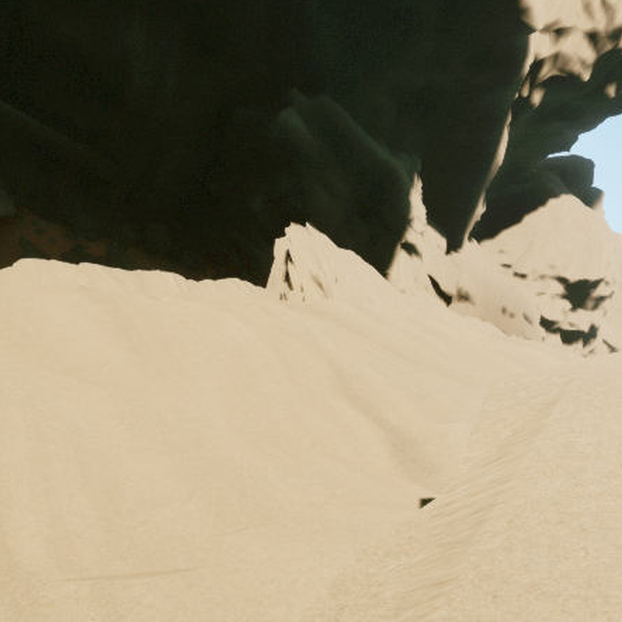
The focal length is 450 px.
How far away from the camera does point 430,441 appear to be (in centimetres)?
420

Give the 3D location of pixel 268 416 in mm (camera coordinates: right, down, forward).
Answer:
(-433, 1085, 4448)

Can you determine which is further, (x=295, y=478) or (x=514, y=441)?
(x=295, y=478)

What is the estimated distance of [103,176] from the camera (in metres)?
23.5

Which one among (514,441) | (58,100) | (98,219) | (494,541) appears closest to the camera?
(494,541)

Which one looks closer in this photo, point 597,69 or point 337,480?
point 337,480

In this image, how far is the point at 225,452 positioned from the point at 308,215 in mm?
22882

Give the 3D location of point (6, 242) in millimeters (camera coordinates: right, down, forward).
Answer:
(-14008, -3059, 20501)

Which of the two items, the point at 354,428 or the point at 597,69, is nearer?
the point at 354,428

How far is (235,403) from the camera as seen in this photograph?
448 centimetres

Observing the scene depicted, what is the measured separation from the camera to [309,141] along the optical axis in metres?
25.5

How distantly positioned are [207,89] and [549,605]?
27.9 metres

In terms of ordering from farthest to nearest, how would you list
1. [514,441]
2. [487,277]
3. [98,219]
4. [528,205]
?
[528,205], [487,277], [98,219], [514,441]

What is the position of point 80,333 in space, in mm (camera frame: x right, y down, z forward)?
(-2797, 292, 5324)

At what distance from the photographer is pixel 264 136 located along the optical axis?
2601cm

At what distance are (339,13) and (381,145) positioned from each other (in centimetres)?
823

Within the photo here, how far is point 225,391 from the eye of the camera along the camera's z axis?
4.59 meters

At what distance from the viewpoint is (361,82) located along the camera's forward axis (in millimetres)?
30573

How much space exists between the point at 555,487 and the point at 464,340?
584 centimetres

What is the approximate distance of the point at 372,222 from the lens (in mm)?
32364

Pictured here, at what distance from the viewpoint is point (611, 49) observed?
43390 millimetres

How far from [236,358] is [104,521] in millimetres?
2293

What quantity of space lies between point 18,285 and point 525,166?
5967 centimetres
